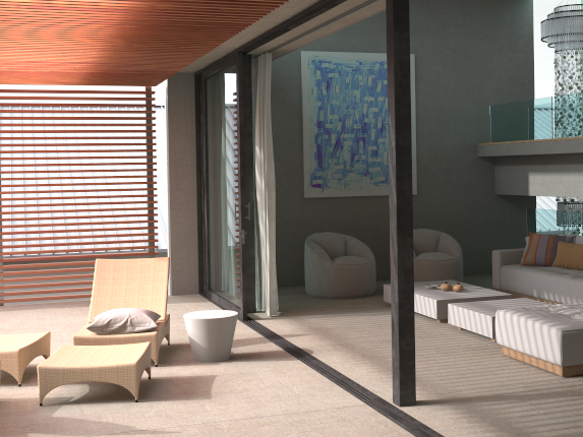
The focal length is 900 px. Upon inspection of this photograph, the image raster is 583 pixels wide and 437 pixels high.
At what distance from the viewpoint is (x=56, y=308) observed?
36.9ft

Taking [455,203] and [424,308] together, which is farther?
[455,203]

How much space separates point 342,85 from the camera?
41.5 ft

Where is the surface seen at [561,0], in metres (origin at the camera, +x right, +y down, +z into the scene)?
(4.23, -3.42, 13.78)

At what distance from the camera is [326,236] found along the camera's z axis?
11841 mm

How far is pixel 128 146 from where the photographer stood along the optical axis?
60.3ft

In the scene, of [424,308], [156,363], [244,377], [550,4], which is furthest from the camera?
[550,4]

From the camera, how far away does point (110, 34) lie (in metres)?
7.42

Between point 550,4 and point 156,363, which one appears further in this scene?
point 550,4

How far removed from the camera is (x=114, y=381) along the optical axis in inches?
257

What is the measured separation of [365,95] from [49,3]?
7256 millimetres

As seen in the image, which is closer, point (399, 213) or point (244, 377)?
point (399, 213)

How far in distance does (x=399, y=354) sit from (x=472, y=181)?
25.0 feet

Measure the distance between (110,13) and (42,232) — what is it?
5798mm

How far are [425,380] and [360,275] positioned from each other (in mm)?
4466

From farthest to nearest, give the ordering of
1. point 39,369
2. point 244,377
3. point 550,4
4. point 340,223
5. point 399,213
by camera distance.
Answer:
point 550,4, point 340,223, point 244,377, point 39,369, point 399,213

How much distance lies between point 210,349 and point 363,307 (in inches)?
124

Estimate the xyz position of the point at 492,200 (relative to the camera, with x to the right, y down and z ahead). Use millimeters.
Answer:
(3044, -268, 13438)

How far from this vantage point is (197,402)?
6.50 metres

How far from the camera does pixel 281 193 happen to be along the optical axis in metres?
12.5

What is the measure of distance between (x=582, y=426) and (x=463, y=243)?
7.87m

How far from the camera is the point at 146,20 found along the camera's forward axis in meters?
6.73

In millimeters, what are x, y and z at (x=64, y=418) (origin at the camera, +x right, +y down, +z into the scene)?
(-1520, 1341, 6209)
